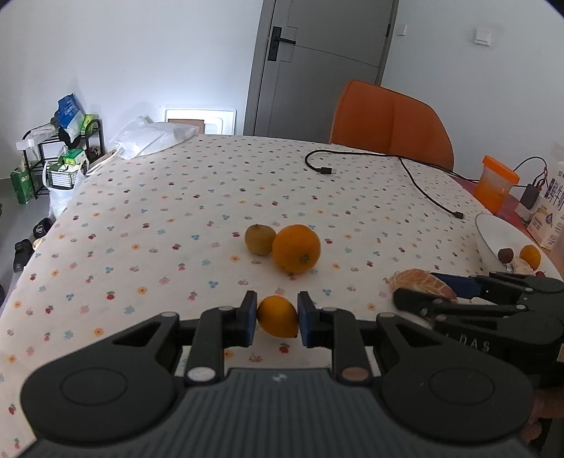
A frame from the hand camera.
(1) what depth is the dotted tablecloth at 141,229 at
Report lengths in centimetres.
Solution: 22.7 centimetres.
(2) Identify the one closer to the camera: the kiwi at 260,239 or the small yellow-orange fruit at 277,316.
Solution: The small yellow-orange fruit.
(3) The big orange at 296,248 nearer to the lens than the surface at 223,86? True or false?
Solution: True.
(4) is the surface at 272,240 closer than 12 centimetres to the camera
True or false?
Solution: False.
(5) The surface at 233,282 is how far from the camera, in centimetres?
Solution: 19.9 centimetres.
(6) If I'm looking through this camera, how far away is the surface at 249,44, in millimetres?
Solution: 1290 millimetres.
